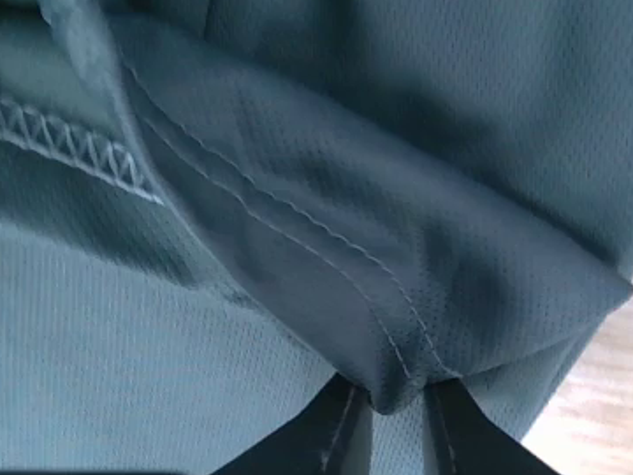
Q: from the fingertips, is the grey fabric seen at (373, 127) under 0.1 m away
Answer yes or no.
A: Yes
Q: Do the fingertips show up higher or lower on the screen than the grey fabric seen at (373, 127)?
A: Lower
